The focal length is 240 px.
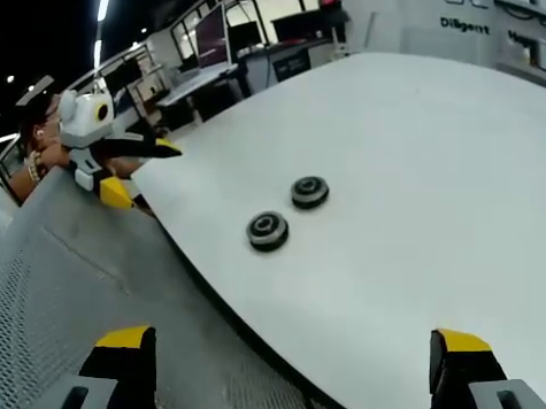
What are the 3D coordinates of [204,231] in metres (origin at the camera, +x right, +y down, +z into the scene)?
(-0.087, 0.034, 0.298)

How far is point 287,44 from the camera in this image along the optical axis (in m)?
2.116

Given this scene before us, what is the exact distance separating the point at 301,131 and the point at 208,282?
309 mm

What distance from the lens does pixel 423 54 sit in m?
0.893

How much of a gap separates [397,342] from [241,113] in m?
0.613

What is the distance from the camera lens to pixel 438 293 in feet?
0.506

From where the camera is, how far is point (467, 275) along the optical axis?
0.153 m

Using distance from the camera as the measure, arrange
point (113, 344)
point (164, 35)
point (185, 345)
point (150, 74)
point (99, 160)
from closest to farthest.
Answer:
point (113, 344)
point (185, 345)
point (99, 160)
point (150, 74)
point (164, 35)

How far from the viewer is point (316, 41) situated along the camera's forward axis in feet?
6.576

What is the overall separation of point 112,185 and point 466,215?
0.378 metres

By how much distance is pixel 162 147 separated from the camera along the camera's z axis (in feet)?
1.044

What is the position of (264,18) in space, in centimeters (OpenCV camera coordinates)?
(-21.2, -312.7, 322.6)

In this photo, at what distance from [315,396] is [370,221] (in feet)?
0.569

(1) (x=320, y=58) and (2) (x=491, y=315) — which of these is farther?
(1) (x=320, y=58)

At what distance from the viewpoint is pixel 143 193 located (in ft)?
1.453

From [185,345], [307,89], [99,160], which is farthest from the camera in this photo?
[307,89]

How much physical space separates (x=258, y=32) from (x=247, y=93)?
223.0cm

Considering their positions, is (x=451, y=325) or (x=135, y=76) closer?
(x=451, y=325)

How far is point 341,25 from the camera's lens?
191.8 centimetres

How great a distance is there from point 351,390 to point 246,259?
16.0 cm

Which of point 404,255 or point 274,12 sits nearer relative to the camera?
point 404,255

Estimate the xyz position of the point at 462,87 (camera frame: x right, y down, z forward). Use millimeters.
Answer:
(493, -319, 443)

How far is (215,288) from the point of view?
0.745 ft
